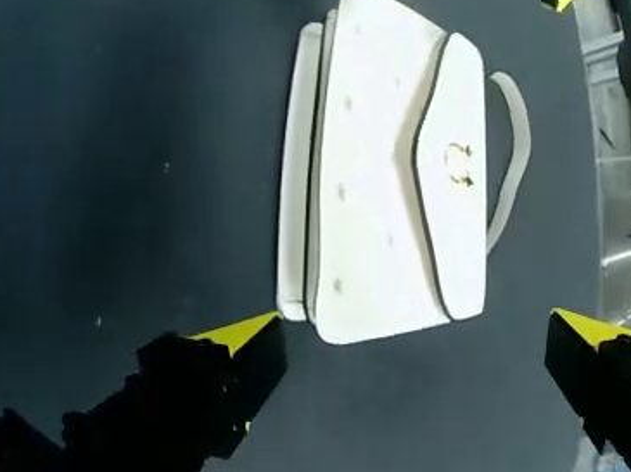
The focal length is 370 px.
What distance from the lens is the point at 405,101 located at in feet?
0.630

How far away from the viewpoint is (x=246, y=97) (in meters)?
0.219

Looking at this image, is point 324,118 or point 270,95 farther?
point 270,95

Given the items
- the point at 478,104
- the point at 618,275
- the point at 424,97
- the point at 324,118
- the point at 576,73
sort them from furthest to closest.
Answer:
the point at 618,275, the point at 576,73, the point at 478,104, the point at 424,97, the point at 324,118

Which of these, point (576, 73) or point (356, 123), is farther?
point (576, 73)

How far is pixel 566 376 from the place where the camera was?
0.283ft

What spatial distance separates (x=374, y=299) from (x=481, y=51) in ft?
0.884

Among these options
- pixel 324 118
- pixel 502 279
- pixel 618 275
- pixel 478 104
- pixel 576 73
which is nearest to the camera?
pixel 324 118

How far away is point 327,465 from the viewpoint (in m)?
0.242

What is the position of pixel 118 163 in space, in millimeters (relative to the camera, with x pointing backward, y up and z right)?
(-192, 36, -119)

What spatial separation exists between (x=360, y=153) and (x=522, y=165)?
0.202m

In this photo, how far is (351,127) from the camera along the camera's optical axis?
180 millimetres

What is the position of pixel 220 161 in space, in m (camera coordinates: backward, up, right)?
(-0.215, 0.043, -0.059)

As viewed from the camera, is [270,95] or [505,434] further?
[505,434]

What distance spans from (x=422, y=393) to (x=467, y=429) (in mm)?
80

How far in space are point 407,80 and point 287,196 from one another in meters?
0.100

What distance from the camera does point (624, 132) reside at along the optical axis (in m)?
1.879

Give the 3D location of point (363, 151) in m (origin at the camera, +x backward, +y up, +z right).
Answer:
(-0.184, 0.043, 0.024)

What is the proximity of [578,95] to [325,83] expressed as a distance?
40.4 centimetres

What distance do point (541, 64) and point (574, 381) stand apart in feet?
1.319

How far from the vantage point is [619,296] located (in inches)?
64.56

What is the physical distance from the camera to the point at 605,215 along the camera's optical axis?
5.547 feet

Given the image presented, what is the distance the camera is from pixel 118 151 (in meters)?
0.192
